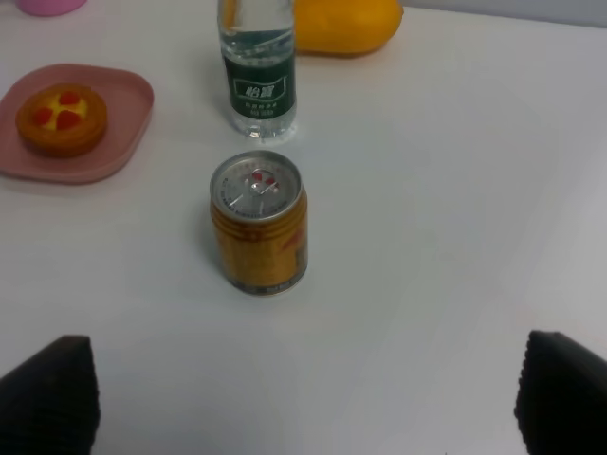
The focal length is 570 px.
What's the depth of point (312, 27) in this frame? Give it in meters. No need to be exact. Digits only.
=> 0.55
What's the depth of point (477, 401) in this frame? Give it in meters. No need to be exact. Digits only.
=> 0.37
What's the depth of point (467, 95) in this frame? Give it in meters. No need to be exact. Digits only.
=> 0.55
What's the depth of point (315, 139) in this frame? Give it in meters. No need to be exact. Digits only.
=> 0.51
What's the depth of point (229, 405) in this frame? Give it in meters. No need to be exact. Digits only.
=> 0.37
